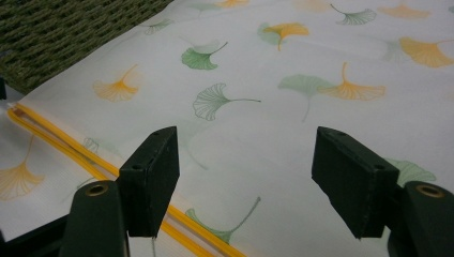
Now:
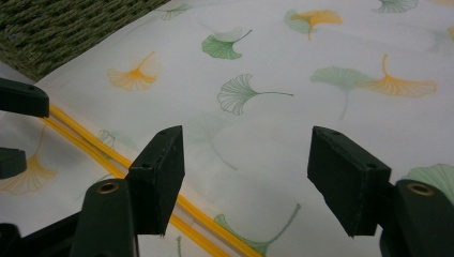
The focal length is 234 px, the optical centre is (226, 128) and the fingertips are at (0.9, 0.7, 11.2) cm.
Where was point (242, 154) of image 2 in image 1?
[213, 156]
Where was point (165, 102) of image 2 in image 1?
[145, 110]
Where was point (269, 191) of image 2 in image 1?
[235, 187]
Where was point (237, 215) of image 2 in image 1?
[206, 209]
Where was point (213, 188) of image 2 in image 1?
[186, 186]
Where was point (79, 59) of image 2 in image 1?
[66, 73]
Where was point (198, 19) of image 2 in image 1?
[179, 33]
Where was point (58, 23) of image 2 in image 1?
[46, 40]
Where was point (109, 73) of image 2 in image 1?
[94, 85]
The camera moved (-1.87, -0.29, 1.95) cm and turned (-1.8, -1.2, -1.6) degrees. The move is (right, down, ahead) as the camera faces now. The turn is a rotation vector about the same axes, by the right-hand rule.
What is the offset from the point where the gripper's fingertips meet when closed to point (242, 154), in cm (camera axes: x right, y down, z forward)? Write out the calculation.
In image 1: (213, 156)
Lens distortion: small
With the camera's turn undone = (213, 156) rotated by (1.8, 1.2, 1.6) degrees = (217, 148)
Disparity in x = 217 − 242 = -25 px
Pixels from centre = 217 − 226 = -9 px
Depth = (focal length × move right − pixels from centre × move ahead) ÷ disparity = (234 × (-1.87) − (-9) × 1.95) ÷ (-25) = (-437.58 − (-17.55)) ÷ (-25) = -420.03 ÷ (-25) = 16.8 cm
Right of the camera = (x − centre x) × depth ÷ focal length = (242 − 226) × 16.8 ÷ 234 = 1.1 cm
Down from the camera = (y − centre y) × depth ÷ focal length = (154 − 128) × 16.8 ÷ 234 = 1.9 cm
Offset = (right, down, depth) − fingertips = (1.1, 1.9, 16.8) − (0.9, 0.7, 11.2) = (0.2, 1.2, 5.6) cm
Between the fingers? no
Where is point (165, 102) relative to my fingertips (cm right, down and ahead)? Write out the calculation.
In image 1: (145, 110)
Lens distortion: small
With the camera's turn undone = (145, 110) rotated by (1.8, 1.2, 1.6) degrees = (151, 101)
Disparity in x = 151 − 165 = -14 px
Pixels from centre = 151 − 226 = -75 px
Depth = (focal length × move right − pixels from centre × move ahead) ÷ disparity = (234 × (-1.87) − (-75) × 1.95) ÷ (-14) = (-437.58 − (-146.25)) ÷ (-14) = -291.33 ÷ (-14) = 20.8 cm
Right of the camera = (x − centre x) × depth ÷ focal length = (165 − 226) × 20.8 ÷ 234 = -5.4 cm
Down from the camera = (y − centre y) × depth ÷ focal length = (102 − 128) × 20.8 ÷ 234 = -2.3 cm
Offset = (right, down, depth) − fingertips = (-5.4, -2.3, 20.8) − (0.9, 0.7, 11.2) = (-6.3, -3.0, 9.6) cm
Between the fingers? no
